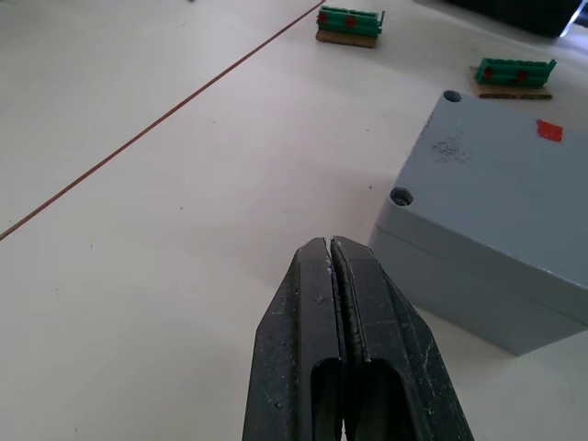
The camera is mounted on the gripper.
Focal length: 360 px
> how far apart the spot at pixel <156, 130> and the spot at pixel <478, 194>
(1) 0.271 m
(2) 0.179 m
(2) 0.179 m
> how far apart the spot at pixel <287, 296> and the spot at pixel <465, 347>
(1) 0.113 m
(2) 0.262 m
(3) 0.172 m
(1) 0.113 m
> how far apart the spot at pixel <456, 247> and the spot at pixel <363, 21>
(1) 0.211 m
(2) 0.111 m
(1) 0.211 m
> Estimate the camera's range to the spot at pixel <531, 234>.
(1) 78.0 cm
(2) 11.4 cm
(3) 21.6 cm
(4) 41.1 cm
(2) 11.4 cm
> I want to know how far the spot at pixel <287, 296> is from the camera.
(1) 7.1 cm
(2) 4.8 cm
(1) 7.1 cm
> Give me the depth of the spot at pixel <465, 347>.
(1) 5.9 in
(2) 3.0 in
(1) 5.9 in
